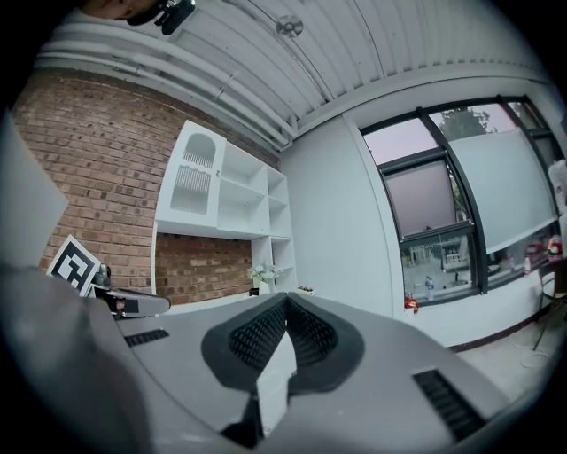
Compute the depth of the point at (393,235) in camera coordinates.
A) 53.9 cm B) 92.5 cm
B
what is distance of the point at (168,181) to the camera
A) 48.6 cm B) 25.0 cm
A
I need the depth offset of the point at (286,145) relative to the point at (238,277), please.
A) 39.5 cm B) 23.9 cm C) 65.1 cm
C
The point at (293,274) — depth?
A) 110.9 cm B) 178.4 cm C) 68.9 cm
A
Is it more than 60 cm from the camera to the point at (220,245)?
A) Yes B) No
A
What's the distance to the point at (164,191) from the camera position?
A) 455.4 cm B) 46.6 cm C) 99.6 cm D) 213.0 cm
B
